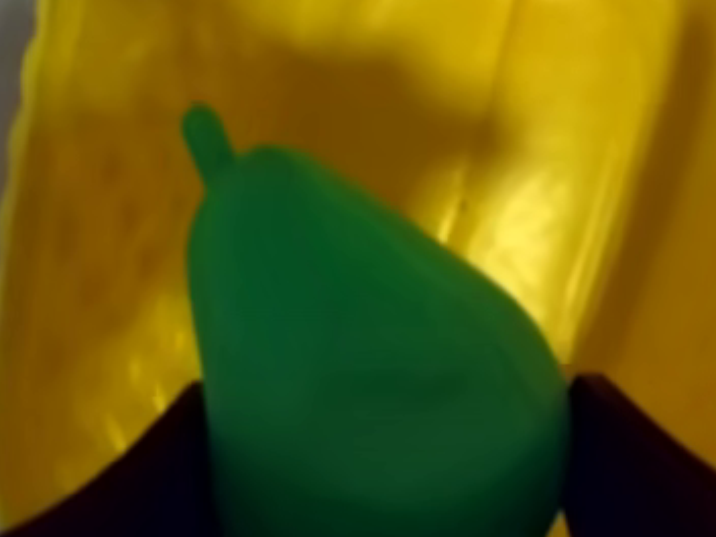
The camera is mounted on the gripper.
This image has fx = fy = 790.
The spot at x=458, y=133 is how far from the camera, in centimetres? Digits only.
25
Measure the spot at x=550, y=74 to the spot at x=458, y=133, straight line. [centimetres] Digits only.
4
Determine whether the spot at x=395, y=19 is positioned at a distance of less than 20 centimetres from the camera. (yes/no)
no
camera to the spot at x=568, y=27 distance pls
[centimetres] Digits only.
24
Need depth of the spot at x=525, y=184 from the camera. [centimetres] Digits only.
25
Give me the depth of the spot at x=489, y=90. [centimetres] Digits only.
24
